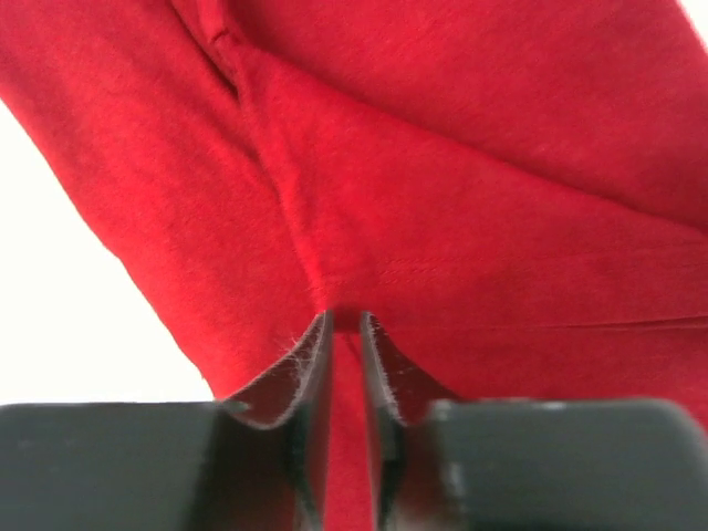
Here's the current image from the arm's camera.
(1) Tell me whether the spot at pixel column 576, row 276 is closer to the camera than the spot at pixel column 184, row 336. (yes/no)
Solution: Yes.
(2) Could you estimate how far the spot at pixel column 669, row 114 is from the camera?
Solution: 14.1cm.
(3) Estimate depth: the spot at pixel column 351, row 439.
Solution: 16.8cm.
